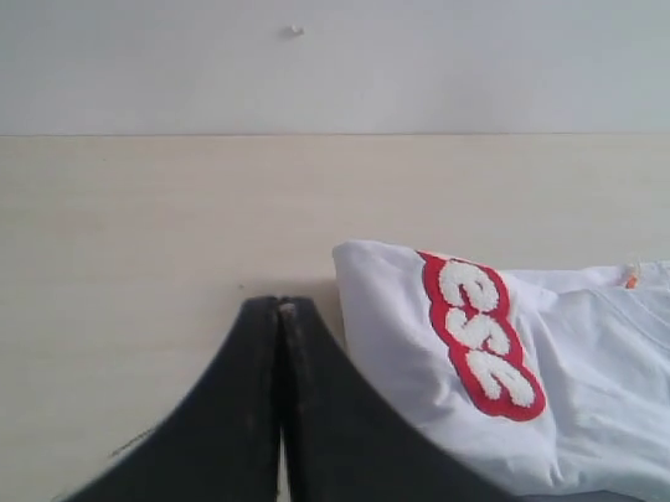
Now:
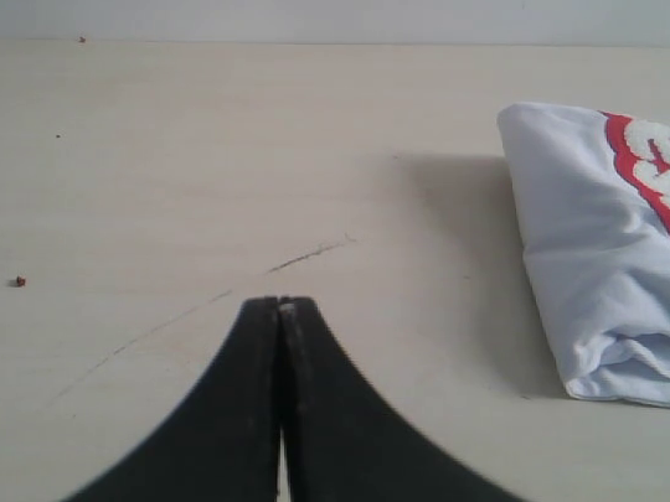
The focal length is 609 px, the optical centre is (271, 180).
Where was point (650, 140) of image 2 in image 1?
[460, 285]
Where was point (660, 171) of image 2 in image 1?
[468, 318]
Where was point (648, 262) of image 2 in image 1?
[453, 440]
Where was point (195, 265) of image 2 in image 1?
[27, 457]
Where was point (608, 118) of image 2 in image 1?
[425, 261]
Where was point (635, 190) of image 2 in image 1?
[446, 348]
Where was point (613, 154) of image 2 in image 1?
[429, 303]
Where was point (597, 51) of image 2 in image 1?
[426, 141]
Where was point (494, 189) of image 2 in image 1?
[331, 321]
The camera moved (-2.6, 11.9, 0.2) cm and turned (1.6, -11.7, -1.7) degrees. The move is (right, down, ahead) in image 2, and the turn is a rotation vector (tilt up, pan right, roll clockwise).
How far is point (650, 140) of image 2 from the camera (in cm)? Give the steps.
In image 1: (460, 285)
Lens distortion: small
Without the rotation = (460, 285) rotated by (-1.6, 11.7, 1.7) degrees = (605, 321)
Shift in y = 321 - 140 = 181 px
Pixels from centre = 321 - 180 = 141 px
Depth = (focal length * move down - pixels from centre * move ahead) / shift = (609 * 11.9 - 141 * 0.2) / 181 = (7247.1 - 28.2) / 181 = 7218.9 / 181 = 39.9 cm
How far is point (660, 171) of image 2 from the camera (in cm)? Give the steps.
In image 1: (468, 318)
Lens distortion: small
Without the rotation = (468, 318) rotated by (-1.6, 11.7, 1.7) degrees = (614, 358)
Shift in y = 358 - 171 = 187 px
Pixels from centre = 358 - 180 = 178 px
Depth = (focal length * move down - pixels from centre * move ahead) / shift = (609 * 11.9 - 178 * 0.2) / 187 = (7247.1 - 35.6) / 187 = 7211.5 / 187 = 38.6 cm
